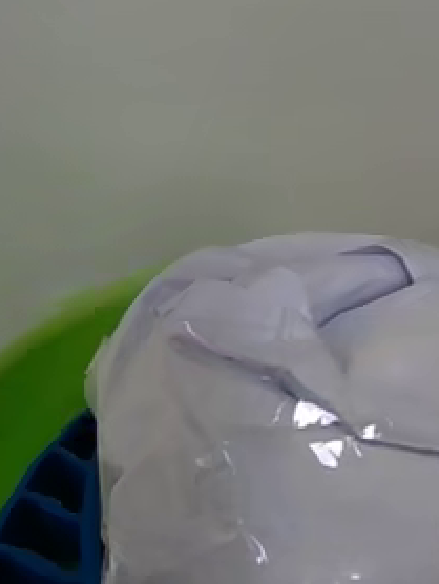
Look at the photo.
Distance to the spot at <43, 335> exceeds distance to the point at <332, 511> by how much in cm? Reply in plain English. Subtracting the depth of the point at <332, 511> from that of the spot at <43, 335> gives 10.0 centimeters.
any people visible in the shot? No, nobody in view.
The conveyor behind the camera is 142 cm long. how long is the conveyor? 142 cm
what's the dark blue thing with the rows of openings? It looks like part of a slotted plastic basket or crate.
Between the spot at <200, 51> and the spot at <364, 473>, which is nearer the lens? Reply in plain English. From the camera's viewpoint, the closer of the spot at <364, 473> and the spot at <200, 51> is the spot at <364, 473>.
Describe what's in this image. A whitish folded bundle wrapped in shiny clear plastic sits in front of a bright green curved object and a dark blue slotted one, with a plain grey-green surface behind.
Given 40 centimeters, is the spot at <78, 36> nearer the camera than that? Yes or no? Yes
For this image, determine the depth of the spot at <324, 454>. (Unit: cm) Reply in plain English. The depth of the spot at <324, 454> is 9.4 centimeters.
